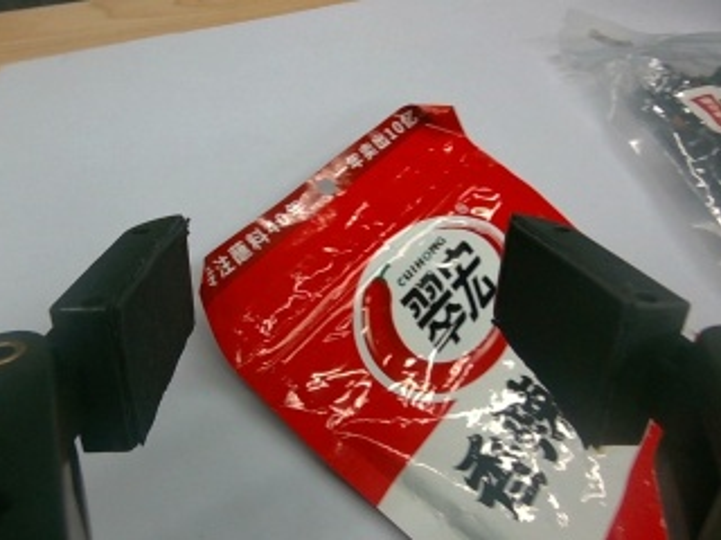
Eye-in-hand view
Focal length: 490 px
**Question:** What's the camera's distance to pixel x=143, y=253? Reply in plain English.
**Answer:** It's roughly 8.5 centimeters from the lens.

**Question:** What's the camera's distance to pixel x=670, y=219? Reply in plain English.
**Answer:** It's roughly 26.6 centimeters from the lens.

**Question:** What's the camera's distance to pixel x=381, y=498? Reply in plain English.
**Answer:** It's roughly 15.8 centimeters from the lens.

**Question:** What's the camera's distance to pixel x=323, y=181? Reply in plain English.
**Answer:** It's roughly 20.2 centimeters from the lens.

